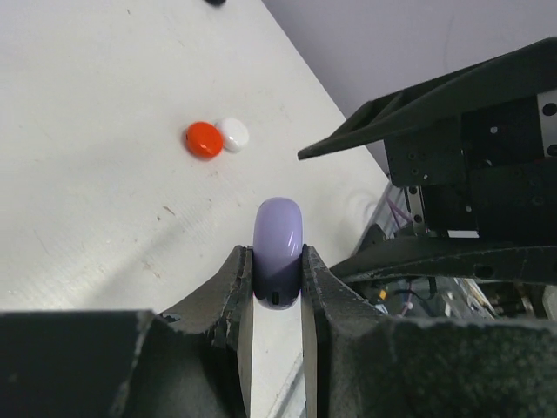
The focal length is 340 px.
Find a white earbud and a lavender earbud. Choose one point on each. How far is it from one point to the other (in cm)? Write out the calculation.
White earbud: at (232, 134), depth ≈ 45.5 cm
Lavender earbud: at (278, 248), depth ≈ 13.1 cm
Difference across the image ≈ 13.3 cm
Depth difference = 45.5 − 13.1 = 32.4 cm
Distance = √(difference across the image² + depth difference²) = √(13.3² + 32.4²) = 35.0 cm
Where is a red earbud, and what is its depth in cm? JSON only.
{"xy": [204, 139], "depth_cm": 41.7}
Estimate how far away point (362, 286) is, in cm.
54.1
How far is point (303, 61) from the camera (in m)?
0.704
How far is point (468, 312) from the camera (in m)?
0.785
